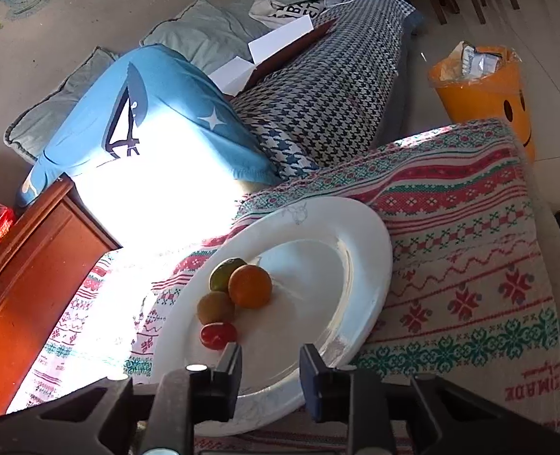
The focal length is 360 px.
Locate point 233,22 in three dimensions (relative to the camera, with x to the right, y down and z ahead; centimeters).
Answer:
(-17.0, -80.9, 125.0)

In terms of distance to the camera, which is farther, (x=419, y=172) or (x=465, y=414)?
(x=419, y=172)

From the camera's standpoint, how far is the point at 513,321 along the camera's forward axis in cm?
13.6

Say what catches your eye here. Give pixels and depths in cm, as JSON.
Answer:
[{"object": "yellow-brown fruit", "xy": [214, 307], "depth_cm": 25.3}, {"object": "orange bin", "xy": [485, 90], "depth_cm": 53.0}, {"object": "red tomato", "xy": [217, 334], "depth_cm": 23.5}, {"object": "green citrus", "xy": [222, 272], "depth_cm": 27.7}, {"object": "white plate", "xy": [350, 291], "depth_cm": 21.0}]

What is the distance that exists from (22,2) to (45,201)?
36.13 inches

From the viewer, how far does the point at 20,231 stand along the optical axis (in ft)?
1.432

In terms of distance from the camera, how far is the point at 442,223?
21.7 centimetres

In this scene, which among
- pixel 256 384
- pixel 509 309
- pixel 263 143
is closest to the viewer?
pixel 509 309

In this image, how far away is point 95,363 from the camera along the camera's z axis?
33.8 centimetres

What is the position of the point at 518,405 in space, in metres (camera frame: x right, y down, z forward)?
(0.099, 0.069, 0.110)

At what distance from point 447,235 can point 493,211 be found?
0.033 meters

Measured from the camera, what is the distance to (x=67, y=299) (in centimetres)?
49.1

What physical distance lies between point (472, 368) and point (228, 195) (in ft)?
1.115

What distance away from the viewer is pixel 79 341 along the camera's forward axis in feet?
1.317

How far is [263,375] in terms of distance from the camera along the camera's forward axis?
202 mm

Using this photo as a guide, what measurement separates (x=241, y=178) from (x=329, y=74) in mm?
399

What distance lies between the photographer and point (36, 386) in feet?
1.231

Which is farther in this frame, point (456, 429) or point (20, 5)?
point (20, 5)
